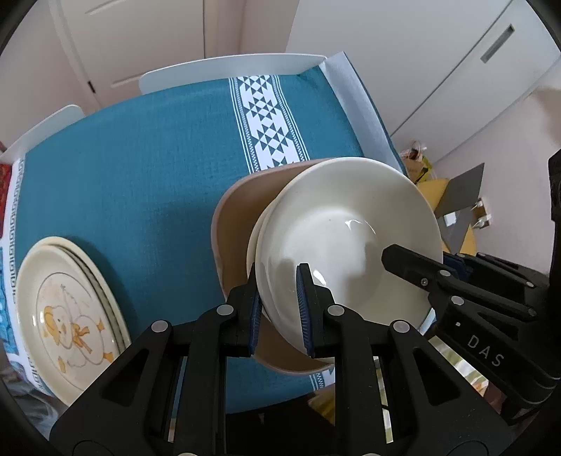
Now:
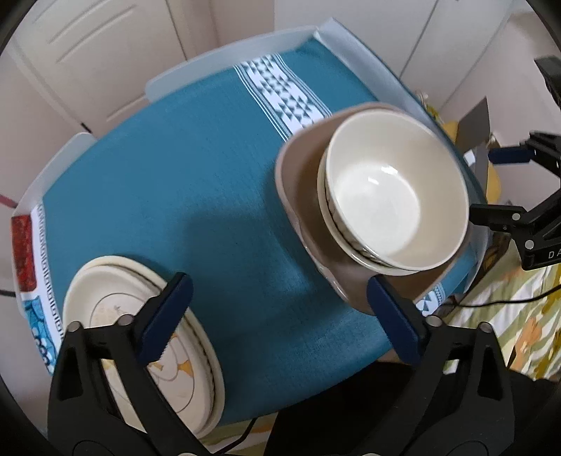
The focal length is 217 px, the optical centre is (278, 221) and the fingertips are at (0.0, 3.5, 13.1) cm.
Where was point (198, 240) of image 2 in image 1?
[143, 247]
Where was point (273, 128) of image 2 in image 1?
[242, 155]
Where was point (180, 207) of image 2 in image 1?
[135, 209]
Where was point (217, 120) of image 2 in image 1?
[193, 131]
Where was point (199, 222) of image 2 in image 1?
[148, 230]
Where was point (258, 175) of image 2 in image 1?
[211, 199]
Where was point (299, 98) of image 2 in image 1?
[280, 128]
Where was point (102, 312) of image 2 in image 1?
[50, 286]
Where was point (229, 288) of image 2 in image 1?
[159, 300]
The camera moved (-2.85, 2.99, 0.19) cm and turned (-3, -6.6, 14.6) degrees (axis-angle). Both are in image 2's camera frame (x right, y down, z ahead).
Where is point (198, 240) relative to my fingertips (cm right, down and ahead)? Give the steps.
In image 1: (143, 247)
Lens distortion: too large to triangulate
Depth by eye ≈ 21.5 cm
Right of the camera ≈ -8.3 cm
Down from the camera ≈ 2.0 cm
Offset = (right, down, depth) − fingertips = (-8.3, 2.0, 21.5) − (0.0, 3.5, 13.1) = (-8.3, -1.5, 8.4) cm
Between the fingers? no
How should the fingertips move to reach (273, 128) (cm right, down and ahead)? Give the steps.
In image 1: (242, 155)
Lens distortion: too large to triangulate
Depth by eye ≈ 25.0 cm
Right of the camera ≈ -0.6 cm
Down from the camera ≈ -11.4 cm
Offset = (right, down, depth) − fingertips = (-0.6, -11.4, 25.0) − (0.0, 3.5, 13.1) = (-0.6, -14.9, 11.9) cm
Between the fingers? no
